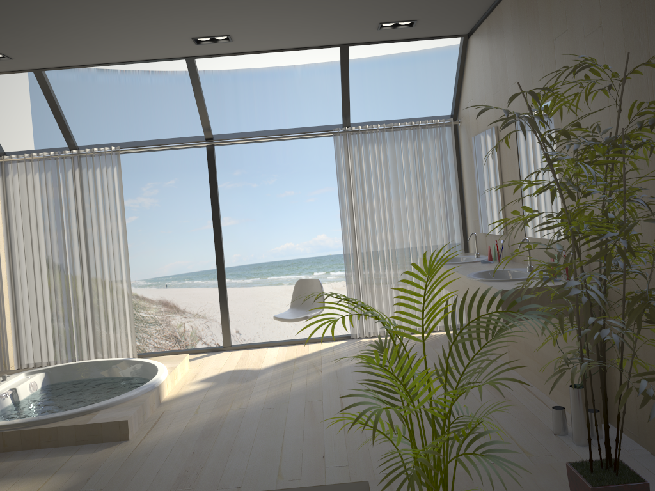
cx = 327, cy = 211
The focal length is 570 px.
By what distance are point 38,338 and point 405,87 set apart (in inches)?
480

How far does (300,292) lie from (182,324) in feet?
35.6

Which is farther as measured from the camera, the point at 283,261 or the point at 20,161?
the point at 283,261

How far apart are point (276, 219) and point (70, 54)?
11.4 metres

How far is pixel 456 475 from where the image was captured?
104 inches

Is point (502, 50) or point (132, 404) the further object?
point (502, 50)

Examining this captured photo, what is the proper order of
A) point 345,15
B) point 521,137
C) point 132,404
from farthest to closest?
point 345,15, point 521,137, point 132,404

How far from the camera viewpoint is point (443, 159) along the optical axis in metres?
5.61

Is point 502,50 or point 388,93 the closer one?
point 502,50

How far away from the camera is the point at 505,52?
13.7ft

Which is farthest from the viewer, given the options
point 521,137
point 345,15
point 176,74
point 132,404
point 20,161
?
point 176,74

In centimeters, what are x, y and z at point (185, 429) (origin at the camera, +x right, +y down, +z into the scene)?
(-89, 137, 355)

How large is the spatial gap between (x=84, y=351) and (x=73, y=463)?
2.52m

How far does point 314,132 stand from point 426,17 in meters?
1.66

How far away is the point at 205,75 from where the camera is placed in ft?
51.5

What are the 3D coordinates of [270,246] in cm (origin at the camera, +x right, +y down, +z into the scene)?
(-159, 98, 1589)

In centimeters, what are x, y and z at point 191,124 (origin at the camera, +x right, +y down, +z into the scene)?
(-374, -240, 1557)

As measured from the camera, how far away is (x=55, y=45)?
14.4 ft

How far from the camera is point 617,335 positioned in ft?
5.83

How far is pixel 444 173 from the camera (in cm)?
561

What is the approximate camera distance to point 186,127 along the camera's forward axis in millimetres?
15517

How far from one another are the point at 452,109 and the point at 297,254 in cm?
1073

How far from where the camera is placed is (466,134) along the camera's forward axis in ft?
17.7
